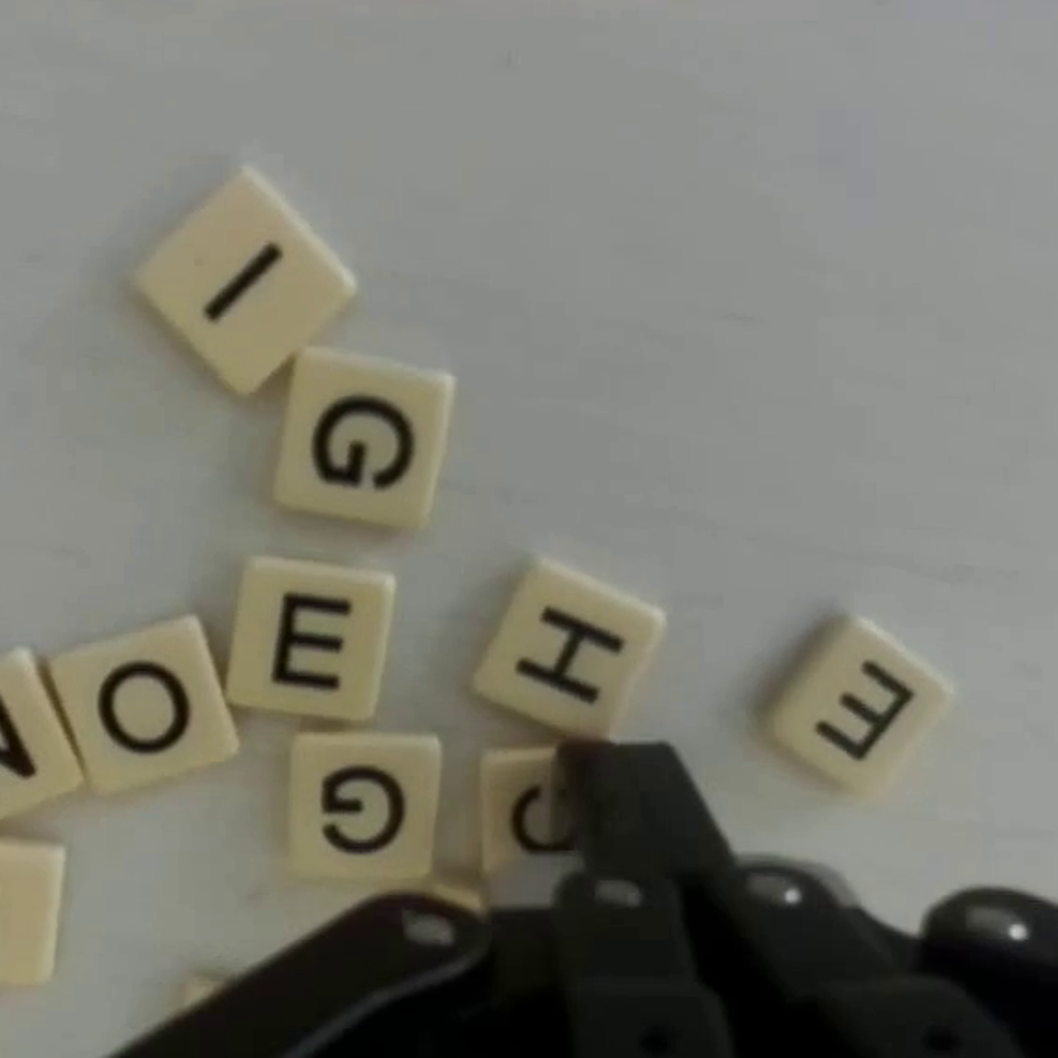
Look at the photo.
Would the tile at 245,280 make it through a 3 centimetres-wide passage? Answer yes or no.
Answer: Yes.
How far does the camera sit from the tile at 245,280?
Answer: 15.2 centimetres, roughly.
